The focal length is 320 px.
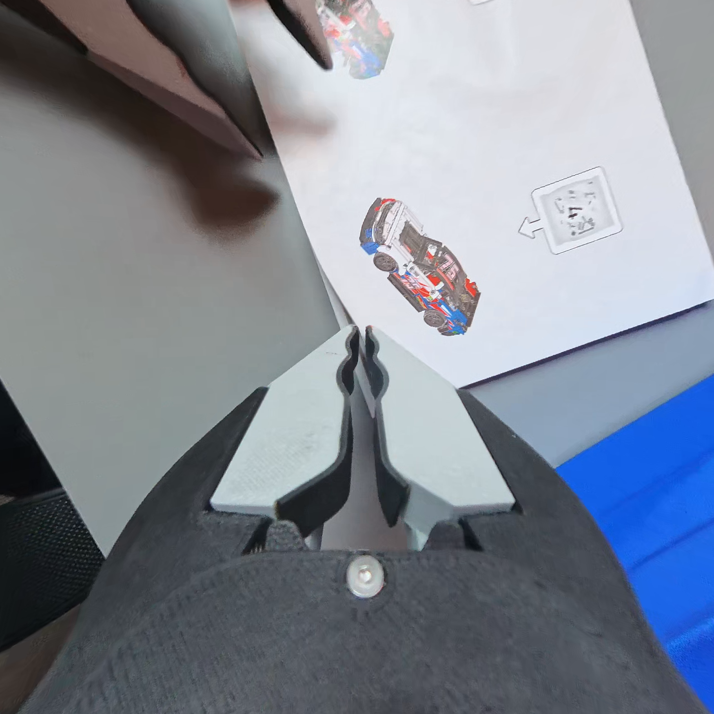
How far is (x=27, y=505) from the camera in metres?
0.220

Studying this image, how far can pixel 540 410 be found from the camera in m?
0.169

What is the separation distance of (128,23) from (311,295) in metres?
0.115

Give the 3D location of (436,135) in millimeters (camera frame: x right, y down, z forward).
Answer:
(43, -116, 165)

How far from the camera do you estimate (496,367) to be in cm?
16.8

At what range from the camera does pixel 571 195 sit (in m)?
0.164

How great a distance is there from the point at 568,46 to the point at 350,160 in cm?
12.6

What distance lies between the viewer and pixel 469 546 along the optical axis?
6.0 centimetres

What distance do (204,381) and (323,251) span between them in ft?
0.315

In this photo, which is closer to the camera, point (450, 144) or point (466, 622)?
point (466, 622)

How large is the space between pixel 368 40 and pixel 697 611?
0.836ft

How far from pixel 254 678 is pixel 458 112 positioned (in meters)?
0.220

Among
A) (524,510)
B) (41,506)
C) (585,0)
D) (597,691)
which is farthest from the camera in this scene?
(41,506)

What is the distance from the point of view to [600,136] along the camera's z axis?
162 mm

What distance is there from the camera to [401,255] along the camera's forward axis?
0.168m

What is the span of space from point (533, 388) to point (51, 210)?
279 mm

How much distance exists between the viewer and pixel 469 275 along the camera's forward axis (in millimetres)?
167

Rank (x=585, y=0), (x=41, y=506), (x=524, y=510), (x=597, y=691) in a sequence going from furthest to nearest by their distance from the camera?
(x=41, y=506), (x=585, y=0), (x=524, y=510), (x=597, y=691)

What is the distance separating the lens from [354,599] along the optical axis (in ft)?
0.155

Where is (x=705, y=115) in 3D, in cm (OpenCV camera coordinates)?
(18.4, -12.7, 16.2)

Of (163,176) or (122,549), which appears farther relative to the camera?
(163,176)

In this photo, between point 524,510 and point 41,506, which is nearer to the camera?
point 524,510

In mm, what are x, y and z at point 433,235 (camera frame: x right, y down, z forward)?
(41, -65, 167)
